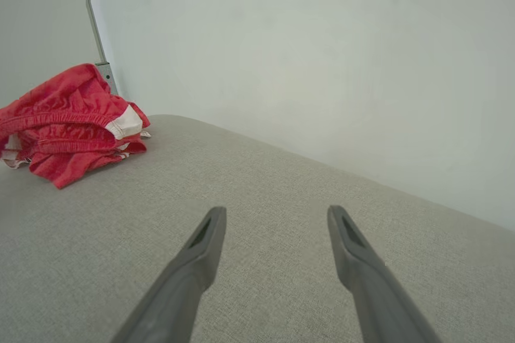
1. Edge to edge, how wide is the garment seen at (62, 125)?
124 millimeters
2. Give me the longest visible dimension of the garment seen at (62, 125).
198 millimeters
